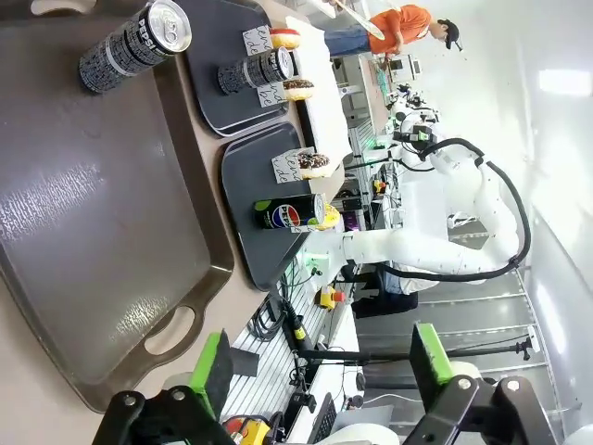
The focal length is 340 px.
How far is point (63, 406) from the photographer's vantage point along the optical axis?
22.1 cm

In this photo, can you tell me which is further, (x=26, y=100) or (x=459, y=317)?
(x=459, y=317)

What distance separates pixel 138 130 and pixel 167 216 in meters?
0.108

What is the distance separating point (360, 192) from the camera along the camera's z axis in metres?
2.834

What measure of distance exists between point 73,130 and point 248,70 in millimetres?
283

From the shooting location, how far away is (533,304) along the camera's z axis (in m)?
3.582

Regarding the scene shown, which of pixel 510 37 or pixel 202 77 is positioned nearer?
pixel 202 77

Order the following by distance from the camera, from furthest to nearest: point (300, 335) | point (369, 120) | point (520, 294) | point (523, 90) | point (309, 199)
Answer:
point (520, 294), point (523, 90), point (369, 120), point (300, 335), point (309, 199)

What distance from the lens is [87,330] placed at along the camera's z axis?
26.4 cm

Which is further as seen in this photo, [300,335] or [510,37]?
[510,37]

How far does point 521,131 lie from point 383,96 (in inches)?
86.59

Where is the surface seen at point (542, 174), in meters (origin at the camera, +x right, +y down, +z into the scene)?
(3.120, -0.664, 3.420)

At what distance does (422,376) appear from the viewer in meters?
0.100

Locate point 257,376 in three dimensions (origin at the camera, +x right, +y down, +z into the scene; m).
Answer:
(-0.102, 0.391, 0.816)

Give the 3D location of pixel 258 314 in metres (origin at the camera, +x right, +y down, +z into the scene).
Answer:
(-0.096, 0.221, 0.825)

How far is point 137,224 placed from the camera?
0.338 m

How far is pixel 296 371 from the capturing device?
40.18 inches

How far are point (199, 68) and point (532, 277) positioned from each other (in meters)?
4.710

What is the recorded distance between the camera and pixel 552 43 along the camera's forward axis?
2599mm

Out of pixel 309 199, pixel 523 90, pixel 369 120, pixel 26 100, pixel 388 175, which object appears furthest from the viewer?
pixel 523 90

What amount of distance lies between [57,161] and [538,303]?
15.526ft

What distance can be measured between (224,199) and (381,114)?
252.0 centimetres

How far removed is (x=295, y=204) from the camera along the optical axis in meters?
0.536
